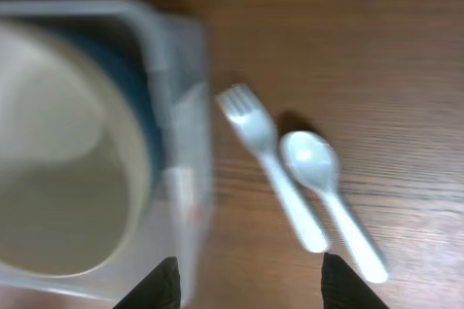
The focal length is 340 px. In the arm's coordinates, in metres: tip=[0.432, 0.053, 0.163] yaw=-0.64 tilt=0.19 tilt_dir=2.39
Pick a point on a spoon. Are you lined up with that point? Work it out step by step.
Spoon: pixel (308, 152)
Spot straight below the gripper: (286, 109)
Offset right in the image ≈ 0.018 m
Offset up in the image ≈ -0.030 m
Image right, in the arm's axes = (cos(yaw), sin(yaw)) = (cos(-0.64), sin(-0.64)) = (0.802, -0.597)
Image up, in the arm's axes = (-sin(yaw), cos(yaw)) = (0.597, 0.802)
Move = offset right × image right + offset up × image up = 0.018 × (0.802, -0.597) + (-0.030) × (0.597, 0.802) = (-0.003, -0.035) m
Goal = tip + move = (0.432, 0.053) + (-0.003, -0.035) = (0.429, 0.018) m
Distance to move = √((-0.003)² + (-0.035)²) = 0.035 m
Lined up (within 0.02 m)? 0.035 ≥ 0.02, so no
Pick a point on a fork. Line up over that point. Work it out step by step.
Fork: pixel (248, 116)
Spot straight below the gripper: (286, 109)
Offset right in the image ≈ -0.028 m
Offset up in the image ≈ -0.006 m
Image right, in the arm's axes = (cos(yaw), sin(yaw)) = (cos(-0.64), sin(-0.64)) = (0.802, -0.597)
Image up, in the arm's axes = (-sin(yaw), cos(yaw)) = (0.597, 0.802)
Move = offset right × image right + offset up × image up = -0.028 × (0.802, -0.597) + (-0.006) × (0.597, 0.802) = (-0.026, 0.012) m
Goal = tip + move = (0.432, 0.053) + (-0.026, 0.012) = (0.406, 0.065) m
Distance to move = √((-0.026)² + 0.012²) = 0.029 m
Lined up to begin with (within 0.02 m)? 0.029 ≥ 0.02, so no
